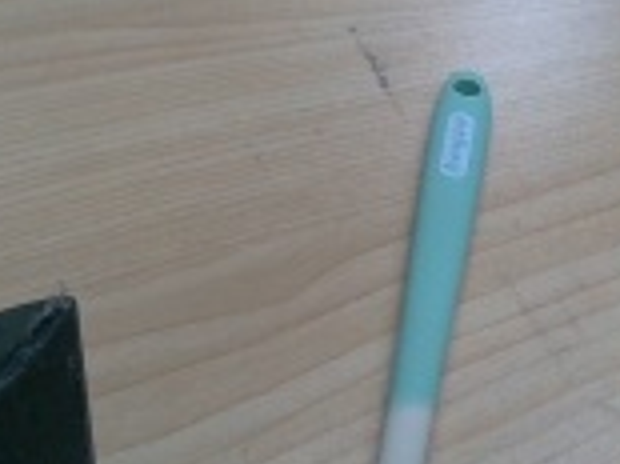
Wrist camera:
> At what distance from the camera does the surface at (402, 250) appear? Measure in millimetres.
About 206 mm from the camera.
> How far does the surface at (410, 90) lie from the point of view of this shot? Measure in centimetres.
Somewhere near 24.4 cm.
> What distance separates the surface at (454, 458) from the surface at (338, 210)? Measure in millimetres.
Somewhere around 71 mm.
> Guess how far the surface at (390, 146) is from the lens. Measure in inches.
I'd estimate 9.0 in.
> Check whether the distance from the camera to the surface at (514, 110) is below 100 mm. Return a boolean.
false
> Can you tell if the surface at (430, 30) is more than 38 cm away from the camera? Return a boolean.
false
